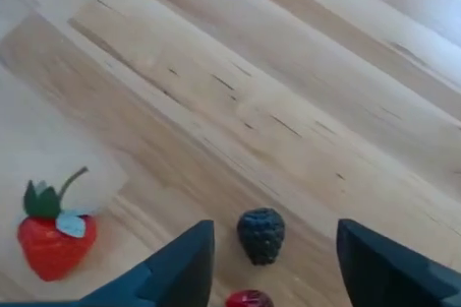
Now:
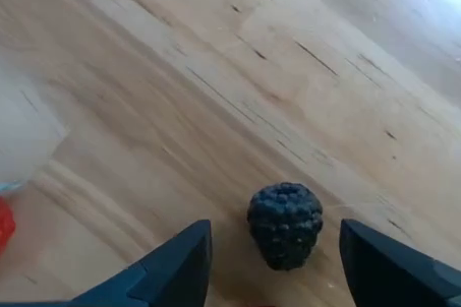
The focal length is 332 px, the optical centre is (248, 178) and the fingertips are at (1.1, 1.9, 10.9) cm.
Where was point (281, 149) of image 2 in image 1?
[262, 186]
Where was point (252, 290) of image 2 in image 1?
[241, 279]
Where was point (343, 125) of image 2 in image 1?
[306, 170]
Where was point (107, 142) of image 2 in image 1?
[151, 184]
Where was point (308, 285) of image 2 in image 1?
[279, 276]
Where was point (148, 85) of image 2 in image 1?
[176, 148]
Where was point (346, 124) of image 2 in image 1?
[308, 169]
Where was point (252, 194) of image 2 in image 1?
[240, 216]
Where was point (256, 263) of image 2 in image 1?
[243, 261]
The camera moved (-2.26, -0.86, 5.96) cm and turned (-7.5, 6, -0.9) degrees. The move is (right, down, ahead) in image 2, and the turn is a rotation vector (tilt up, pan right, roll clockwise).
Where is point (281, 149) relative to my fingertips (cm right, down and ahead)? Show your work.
Same point in image 1: (262, 186)
Lens distortion: small
With the camera's turn undone = (262, 186) rotated by (7.5, -6, 0.9) degrees = (227, 142)
Parallax in x = 227 − 281 = -54 px
Pixels from centre = 227 − 248 = -21 px
Depth = (focal length × move right − pixels from centre × move ahead) ÷ parallax = (332 × (-2.26) − (-21) × 5.96) ÷ (-54) = (-750.32 − (-125.16)) ÷ (-54) = -625.16 ÷ (-54) = 11.6 cm
Right of the camera = (x − centre x) × depth ÷ focal length = (281 − 248) × 11.6 ÷ 332 = 1.2 cm
Down from the camera = (y − centre y) × depth ÷ focal length = (149 − 178) × 11.6 ÷ 332 = -1.0 cm
From the fingertips = (right, down, depth) − fingertips = (1.2, -1.0, 11.6) − (1.1, 1.9, 10.9) = (0.1, -2.9, 0.7) cm
Is that point where the fingertips would close? no
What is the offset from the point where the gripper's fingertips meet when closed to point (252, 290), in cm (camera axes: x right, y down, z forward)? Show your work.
Same point in image 1: (241, 279)
Lens distortion: small
With the camera's turn undone = (241, 279) rotated by (7.5, -6, 0.9) degrees = (205, 233)
Parallax in y = 233 − 290 = -57 px
Pixels from centre = 233 − 178 = 55 px
Depth = (focal length × move down − pixels from centre × move ahead) ÷ parallax = (332 × (-0.86) − 55 × 5.96) ÷ (-57) = (-285.52 − 327.8) ÷ (-57) = -613.32 ÷ (-57) = 10.8 cm
Right of the camera = (x − centre x) × depth ÷ focal length = (252 − 248) × 10.8 ÷ 332 = 0.1 cm
Down from the camera = (y − centre y) × depth ÷ focal length = (290 − 178) × 10.8 ÷ 332 = 3.6 cm
From the fingertips = (right, down, depth) − fingertips = (0.1, 3.6, 10.8) − (1.1, 1.9, 10.9) = (-1.0, 1.7, -0.1) cm
Is that point where the fingertips would close? maybe
